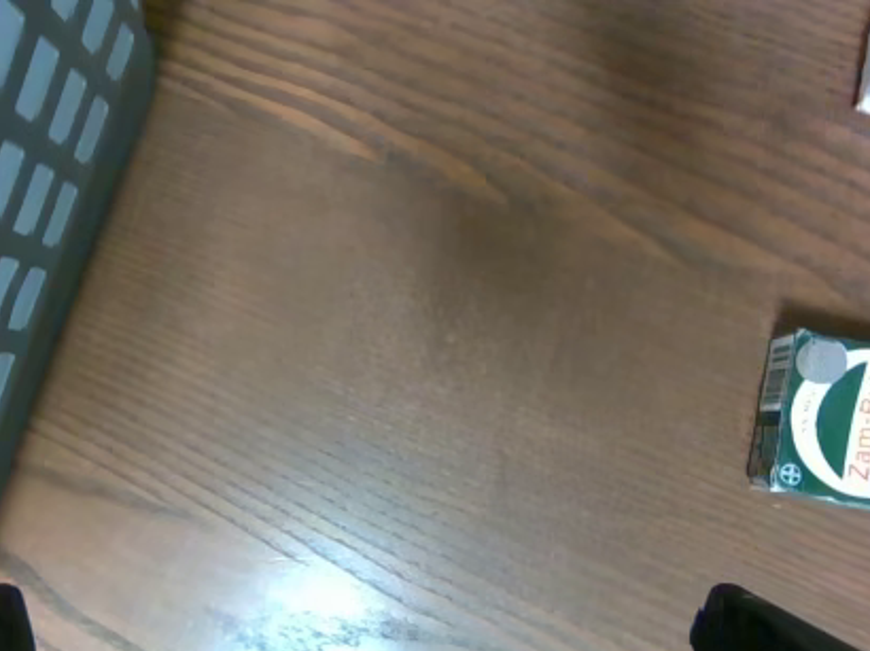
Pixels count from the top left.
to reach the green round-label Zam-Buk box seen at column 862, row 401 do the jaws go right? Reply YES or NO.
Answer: YES
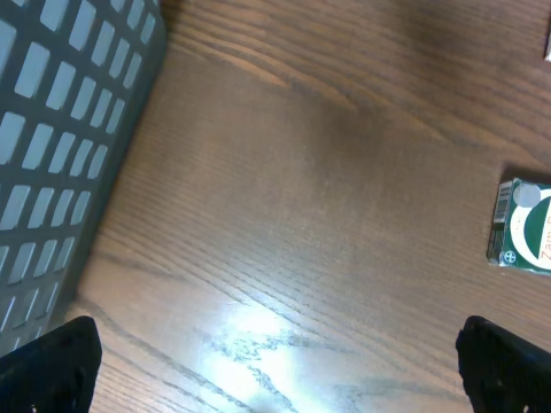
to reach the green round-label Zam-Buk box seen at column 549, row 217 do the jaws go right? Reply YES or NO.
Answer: YES
